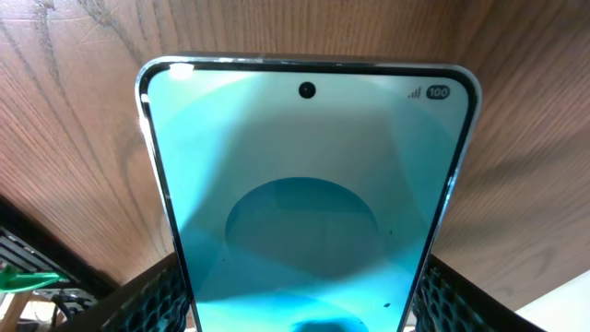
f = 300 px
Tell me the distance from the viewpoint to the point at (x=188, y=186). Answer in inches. 2.9 inches
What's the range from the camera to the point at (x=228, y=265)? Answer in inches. 3.4 inches
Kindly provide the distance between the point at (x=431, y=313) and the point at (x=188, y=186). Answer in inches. 2.9 inches
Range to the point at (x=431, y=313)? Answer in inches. 3.2 inches
